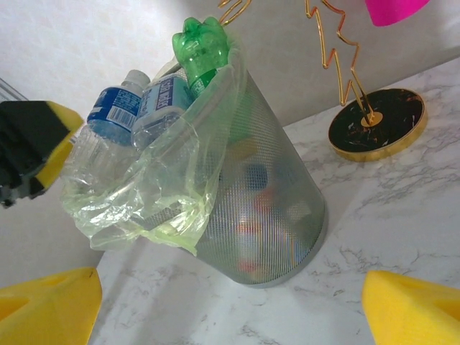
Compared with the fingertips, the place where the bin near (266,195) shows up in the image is higher.
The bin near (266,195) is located 22.6 centimetres from the end effector's fingertips.
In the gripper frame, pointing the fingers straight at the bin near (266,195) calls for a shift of 3.8 centimetres right and 8.0 centimetres down.
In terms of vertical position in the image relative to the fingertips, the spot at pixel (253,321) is further down.
